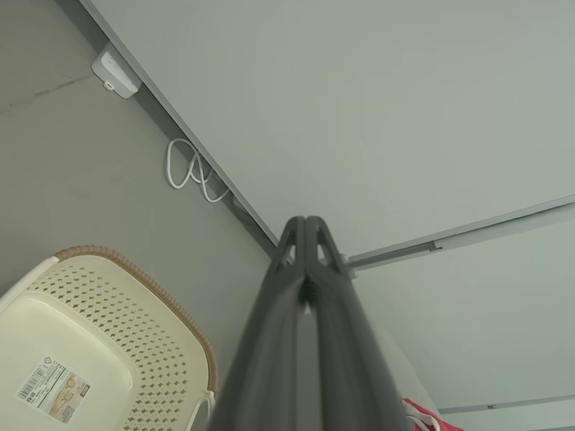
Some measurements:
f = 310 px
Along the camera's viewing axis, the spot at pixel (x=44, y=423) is 0.41 meters out.
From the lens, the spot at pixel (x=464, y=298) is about 0.96 meters away.
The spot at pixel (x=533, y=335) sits 1.00 meters from the camera.
